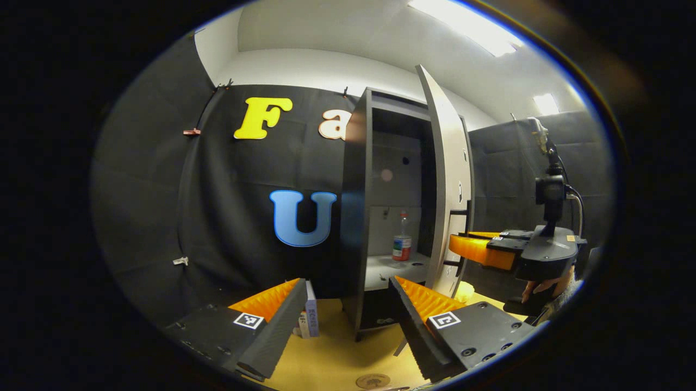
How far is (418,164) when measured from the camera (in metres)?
0.761

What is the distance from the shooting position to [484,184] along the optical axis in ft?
3.610

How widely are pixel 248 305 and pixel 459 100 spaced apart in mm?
2563

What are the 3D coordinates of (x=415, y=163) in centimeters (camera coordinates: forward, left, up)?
(75.8, -32.7, 18.5)

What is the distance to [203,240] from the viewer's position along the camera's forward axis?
622 mm

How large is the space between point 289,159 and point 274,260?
0.565 metres

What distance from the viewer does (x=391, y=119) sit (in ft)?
1.765

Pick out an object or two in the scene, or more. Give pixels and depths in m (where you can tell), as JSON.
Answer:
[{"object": "coaster", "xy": [373, 380]}, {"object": "bottle", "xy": [402, 238], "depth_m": 0.559}, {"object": "worktop", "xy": [337, 358]}, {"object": "cabinet", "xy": [380, 206], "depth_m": 0.713}]

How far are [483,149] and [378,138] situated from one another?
110.9 centimetres

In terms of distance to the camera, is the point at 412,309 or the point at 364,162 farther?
the point at 364,162

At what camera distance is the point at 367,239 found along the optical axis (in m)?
0.392

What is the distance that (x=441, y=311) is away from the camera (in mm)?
75

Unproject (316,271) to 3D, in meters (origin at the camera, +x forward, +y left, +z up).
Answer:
(0.798, 0.152, -0.426)

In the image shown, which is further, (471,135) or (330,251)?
(471,135)

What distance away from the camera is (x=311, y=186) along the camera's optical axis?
824 mm

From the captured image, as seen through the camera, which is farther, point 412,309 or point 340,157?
point 340,157

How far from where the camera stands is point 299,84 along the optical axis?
863 millimetres

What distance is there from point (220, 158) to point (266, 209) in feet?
1.265
